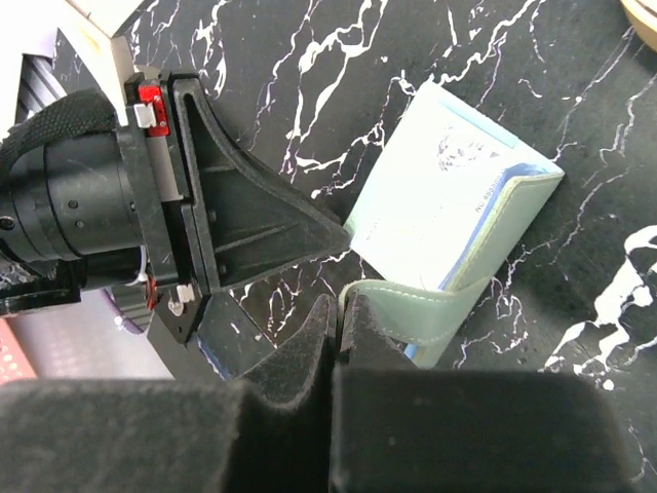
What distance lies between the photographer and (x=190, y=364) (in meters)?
0.408

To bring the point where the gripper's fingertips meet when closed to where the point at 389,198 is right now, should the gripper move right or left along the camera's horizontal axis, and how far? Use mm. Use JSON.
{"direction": "right", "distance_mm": 28}

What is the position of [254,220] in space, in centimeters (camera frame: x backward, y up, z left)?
(-22.8, 1.3, 3.7)

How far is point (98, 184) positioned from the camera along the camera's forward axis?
0.645 ft

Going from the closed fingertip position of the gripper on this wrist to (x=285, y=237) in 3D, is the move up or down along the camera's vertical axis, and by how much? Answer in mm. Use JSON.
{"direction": "up", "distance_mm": 24}

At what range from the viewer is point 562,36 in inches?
7.33

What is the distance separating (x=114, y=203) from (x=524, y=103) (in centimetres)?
18.9

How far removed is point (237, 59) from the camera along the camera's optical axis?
1.062 feet

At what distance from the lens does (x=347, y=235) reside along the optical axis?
0.834 feet

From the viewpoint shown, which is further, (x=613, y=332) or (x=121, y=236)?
(x=121, y=236)

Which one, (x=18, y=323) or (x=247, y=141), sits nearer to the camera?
(x=247, y=141)

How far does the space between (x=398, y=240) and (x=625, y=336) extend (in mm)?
116

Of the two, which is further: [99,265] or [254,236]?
[99,265]

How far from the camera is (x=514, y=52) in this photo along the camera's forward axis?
200 millimetres

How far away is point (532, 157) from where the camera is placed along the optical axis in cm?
19.7

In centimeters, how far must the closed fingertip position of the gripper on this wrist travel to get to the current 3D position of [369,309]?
2.5

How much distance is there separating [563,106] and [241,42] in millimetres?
225

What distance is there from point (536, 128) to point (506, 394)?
0.644ft

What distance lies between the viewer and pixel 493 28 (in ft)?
0.673

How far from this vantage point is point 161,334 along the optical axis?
0.436m

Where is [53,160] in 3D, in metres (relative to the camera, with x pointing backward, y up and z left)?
(-0.196, 0.036, 0.114)

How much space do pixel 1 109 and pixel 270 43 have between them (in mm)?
455

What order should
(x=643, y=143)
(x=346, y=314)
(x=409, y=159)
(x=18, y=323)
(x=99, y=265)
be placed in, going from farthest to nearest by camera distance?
(x=18, y=323), (x=99, y=265), (x=409, y=159), (x=643, y=143), (x=346, y=314)

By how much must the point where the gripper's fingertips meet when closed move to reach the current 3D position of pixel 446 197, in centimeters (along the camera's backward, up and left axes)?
(-6.9, 4.3, -5.4)

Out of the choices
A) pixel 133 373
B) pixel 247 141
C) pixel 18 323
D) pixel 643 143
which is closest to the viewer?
pixel 643 143

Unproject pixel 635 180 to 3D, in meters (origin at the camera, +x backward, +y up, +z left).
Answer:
(-0.173, 0.028, -0.127)

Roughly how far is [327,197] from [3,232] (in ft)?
0.532
